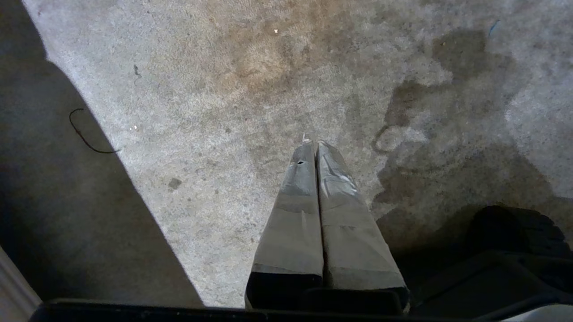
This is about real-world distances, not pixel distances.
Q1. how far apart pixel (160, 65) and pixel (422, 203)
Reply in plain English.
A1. From pixel (160, 65) to pixel (422, 203) it is 475 mm.

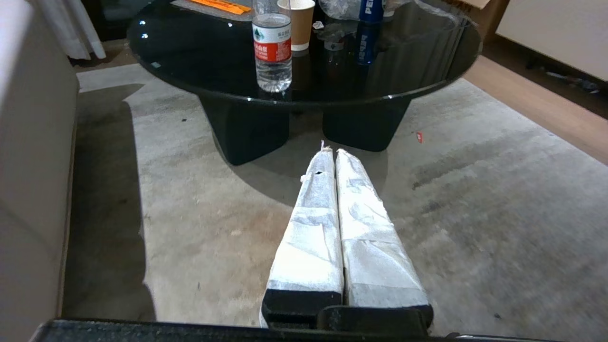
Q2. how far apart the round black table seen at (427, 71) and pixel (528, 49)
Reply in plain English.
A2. From the round black table seen at (427, 71) to pixel (528, 49) it is 1524 mm.

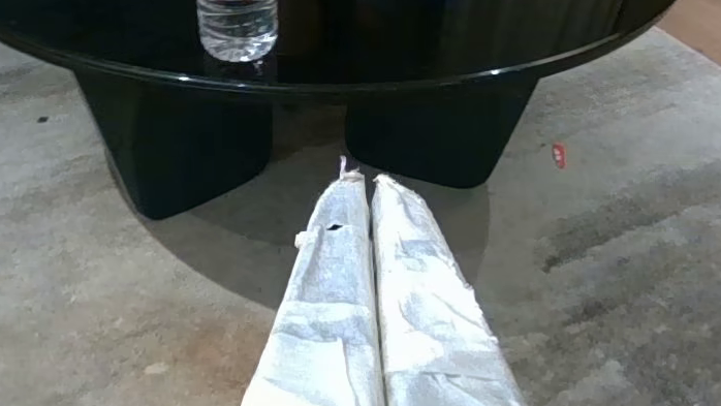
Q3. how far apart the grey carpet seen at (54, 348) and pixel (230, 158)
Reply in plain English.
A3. From the grey carpet seen at (54, 348) to pixel (230, 158) it is 375 mm.

